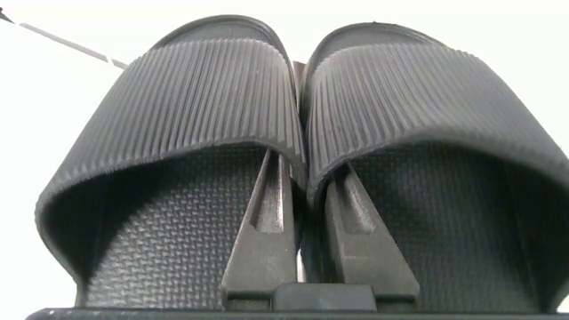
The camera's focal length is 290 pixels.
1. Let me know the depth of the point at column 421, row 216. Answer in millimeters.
The point at column 421, row 216 has a depth from the camera of 158 mm.
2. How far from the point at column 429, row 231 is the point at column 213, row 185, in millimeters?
Measured point to point, the point at column 213, row 185 and the point at column 429, row 231 are 119 mm apart.
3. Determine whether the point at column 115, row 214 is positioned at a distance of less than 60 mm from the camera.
no
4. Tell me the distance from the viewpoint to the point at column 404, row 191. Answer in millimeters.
From the viewpoint of this photo, the point at column 404, row 191 is 162 mm away.
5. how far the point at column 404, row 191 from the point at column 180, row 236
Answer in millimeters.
The point at column 180, row 236 lies at a distance from the point at column 404, row 191 of about 124 mm.
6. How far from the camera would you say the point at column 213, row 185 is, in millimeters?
In camera coordinates, the point at column 213, row 185 has a depth of 158 mm.
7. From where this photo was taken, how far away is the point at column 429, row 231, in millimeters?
The point at column 429, row 231 lies at roughly 154 mm from the camera.
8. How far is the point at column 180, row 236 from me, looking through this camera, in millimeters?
The point at column 180, row 236 appears at a camera distance of 148 mm.
